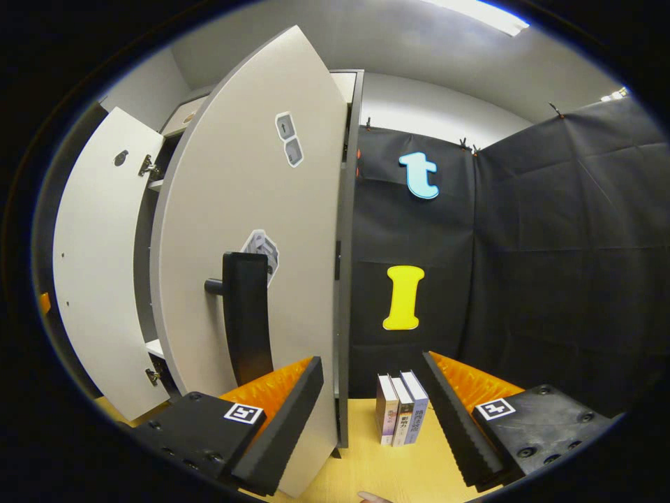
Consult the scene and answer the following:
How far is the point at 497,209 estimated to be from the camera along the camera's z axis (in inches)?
32.48

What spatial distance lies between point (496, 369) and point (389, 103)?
5.804ft

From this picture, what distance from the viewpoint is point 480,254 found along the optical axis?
924 millimetres

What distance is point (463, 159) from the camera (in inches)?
39.72

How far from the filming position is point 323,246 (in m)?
0.292

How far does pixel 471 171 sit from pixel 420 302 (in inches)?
33.96

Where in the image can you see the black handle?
[245, 314]

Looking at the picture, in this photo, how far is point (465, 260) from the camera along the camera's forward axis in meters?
0.962

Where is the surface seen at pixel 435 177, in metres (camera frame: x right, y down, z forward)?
(0.490, -0.426, 0.986)

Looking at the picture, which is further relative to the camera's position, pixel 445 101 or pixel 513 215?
pixel 445 101

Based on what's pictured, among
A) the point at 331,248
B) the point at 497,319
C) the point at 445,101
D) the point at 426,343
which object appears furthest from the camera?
the point at 445,101

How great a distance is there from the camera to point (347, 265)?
323 millimetres

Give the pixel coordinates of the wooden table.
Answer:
(371, 469)

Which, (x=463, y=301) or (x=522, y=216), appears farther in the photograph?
(x=463, y=301)

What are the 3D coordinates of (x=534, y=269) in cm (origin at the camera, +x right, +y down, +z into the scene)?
(75.3, 7.3, 59.7)

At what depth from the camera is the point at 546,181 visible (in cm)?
52.1

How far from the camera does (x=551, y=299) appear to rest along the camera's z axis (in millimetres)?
497

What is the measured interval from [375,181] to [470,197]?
521mm

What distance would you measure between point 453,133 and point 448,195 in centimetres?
54.9
